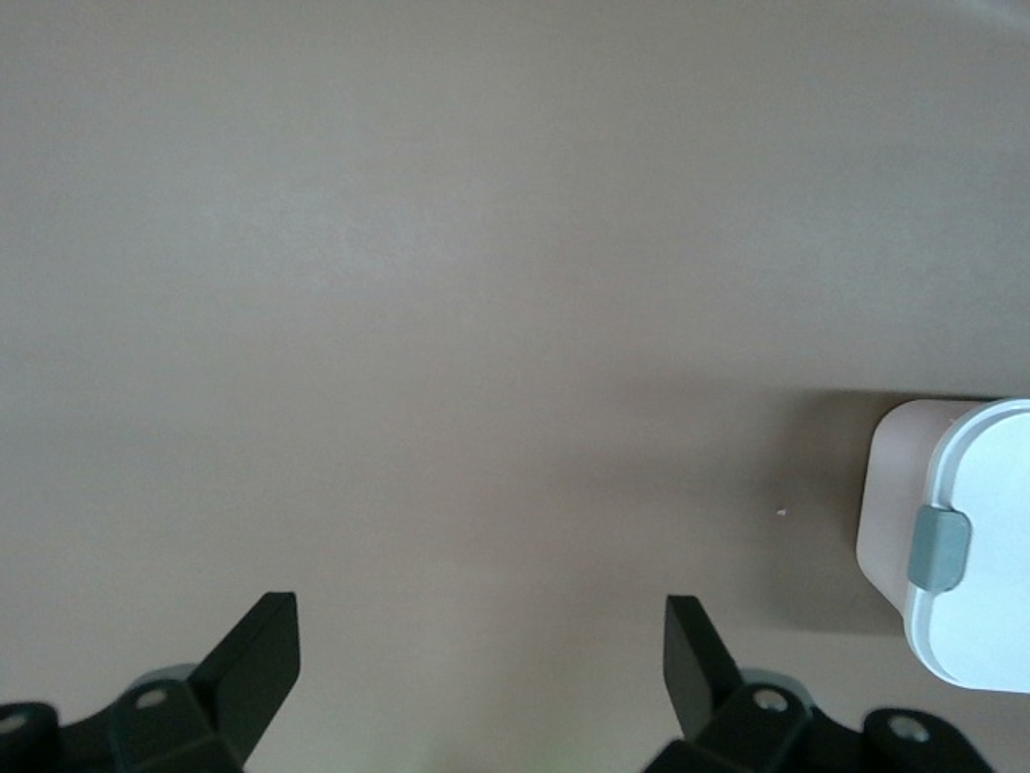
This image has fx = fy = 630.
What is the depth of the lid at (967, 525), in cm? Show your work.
True span ≈ 21.9 cm
Endpoints: (967, 414), (967, 686)
Span in the image = 686 - 414 = 272 px
Depth = focal length · true span / span in the image = 630 · 21.9 / 272 = 50.7 cm
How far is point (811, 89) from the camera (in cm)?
57.2
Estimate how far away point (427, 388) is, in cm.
61.9
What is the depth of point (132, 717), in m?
0.10
